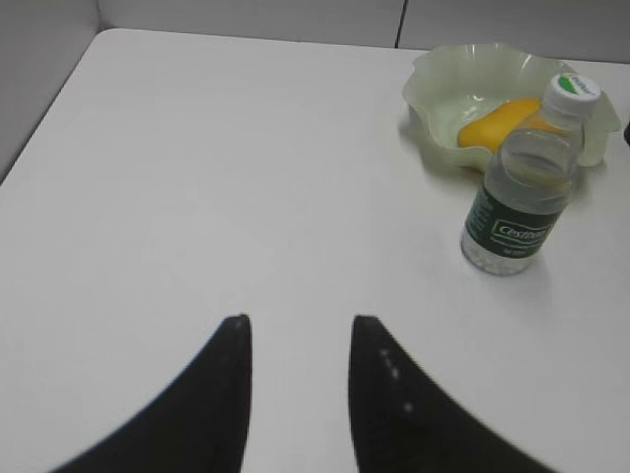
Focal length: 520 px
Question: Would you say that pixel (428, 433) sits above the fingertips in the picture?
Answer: no

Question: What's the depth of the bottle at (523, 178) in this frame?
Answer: 37.8 centimeters

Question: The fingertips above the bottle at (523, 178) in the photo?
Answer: no

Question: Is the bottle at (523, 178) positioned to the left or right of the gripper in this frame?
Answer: right

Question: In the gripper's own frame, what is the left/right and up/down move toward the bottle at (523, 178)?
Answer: right: 16.4 centimeters; down: 4.0 centimeters

